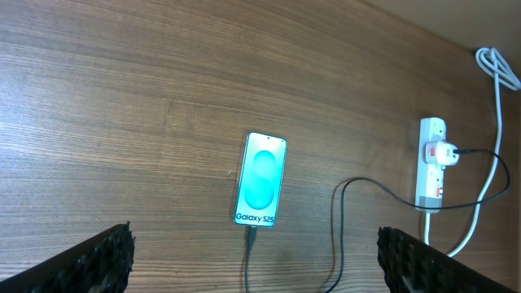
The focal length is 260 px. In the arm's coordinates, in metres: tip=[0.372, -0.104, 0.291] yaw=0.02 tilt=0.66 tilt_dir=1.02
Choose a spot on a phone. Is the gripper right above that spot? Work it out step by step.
Phone: pixel (264, 150)
Going straight down, the gripper lands at: (176, 186)
Error right in the picture ≈ 0.133 m
Error up in the picture ≈ 0.056 m
Picture right, in the arm's axes = (cos(yaw), sin(yaw)) = (cos(0.02), sin(0.02)) = (1.000, 0.020)
Picture up, in the arm's axes = (-sin(yaw), cos(yaw)) = (-0.020, 1.000)
Move = error right × picture right + error up × picture up = 0.133 × (1.000, 0.020) + 0.056 × (-0.020, 1.000) = (0.132, 0.059) m
Target = tip + move = (0.372, -0.104) + (0.132, 0.059) = (0.504, -0.045) m
Length of the move = √(0.132² + 0.059²) = 0.145 m
Lined up (within 0.02 m)? 0.145 ≥ 0.02, so no
